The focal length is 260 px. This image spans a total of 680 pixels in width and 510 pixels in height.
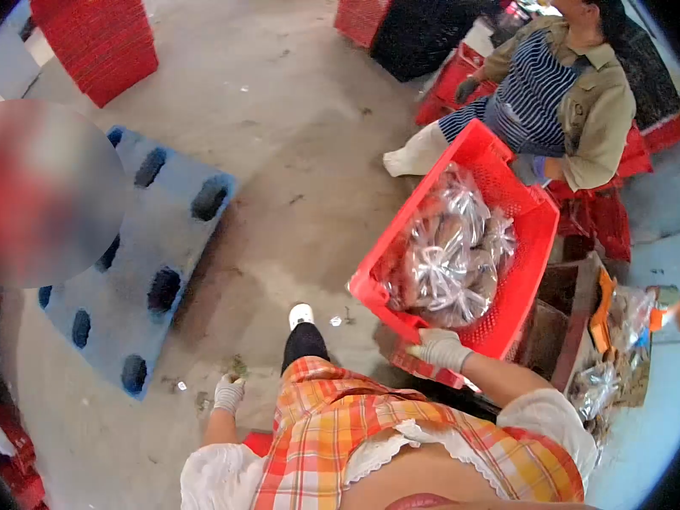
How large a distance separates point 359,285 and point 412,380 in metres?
0.905

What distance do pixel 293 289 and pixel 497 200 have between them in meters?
0.942

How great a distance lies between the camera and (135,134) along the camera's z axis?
0.936 metres

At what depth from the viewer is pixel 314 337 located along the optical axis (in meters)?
0.973

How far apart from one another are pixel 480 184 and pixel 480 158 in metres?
0.103

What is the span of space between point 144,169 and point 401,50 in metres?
1.762

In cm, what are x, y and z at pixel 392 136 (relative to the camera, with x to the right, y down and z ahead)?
(31.0, -68.6, 138.5)

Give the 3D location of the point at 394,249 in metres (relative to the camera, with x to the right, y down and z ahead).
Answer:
(0.124, -0.013, 0.586)

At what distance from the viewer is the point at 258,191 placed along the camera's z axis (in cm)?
127.1

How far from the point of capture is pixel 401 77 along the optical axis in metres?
1.403

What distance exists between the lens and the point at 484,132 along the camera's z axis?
1.974ft

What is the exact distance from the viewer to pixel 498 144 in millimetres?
608

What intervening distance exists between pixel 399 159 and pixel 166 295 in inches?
49.04

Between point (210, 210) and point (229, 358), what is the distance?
2.355 ft

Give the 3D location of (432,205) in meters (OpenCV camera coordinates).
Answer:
(0.236, -0.125, 0.632)

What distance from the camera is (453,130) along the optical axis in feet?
2.914

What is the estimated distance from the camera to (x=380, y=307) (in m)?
0.486

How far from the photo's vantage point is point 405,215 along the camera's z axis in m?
0.530
